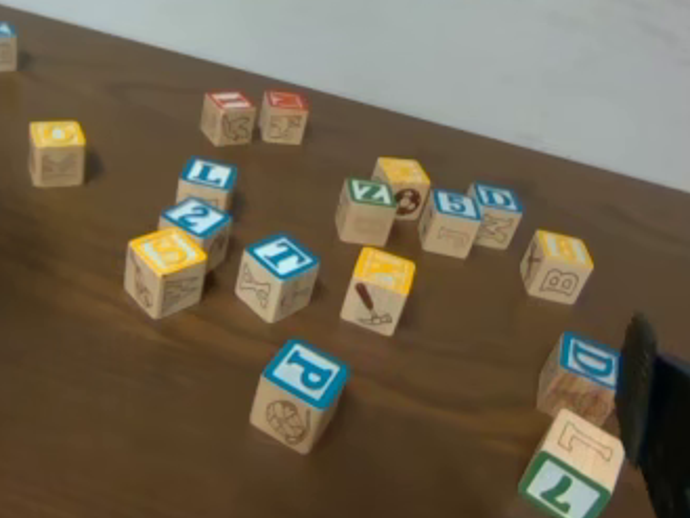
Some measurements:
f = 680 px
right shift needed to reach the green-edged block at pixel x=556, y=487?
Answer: yes
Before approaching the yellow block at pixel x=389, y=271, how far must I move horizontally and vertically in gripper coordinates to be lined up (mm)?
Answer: right: 60 millimeters / down: 124 millimeters
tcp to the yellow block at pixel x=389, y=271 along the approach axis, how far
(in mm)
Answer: around 237 millimeters
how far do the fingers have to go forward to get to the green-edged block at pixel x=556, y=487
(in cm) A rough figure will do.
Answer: around 13 centimeters
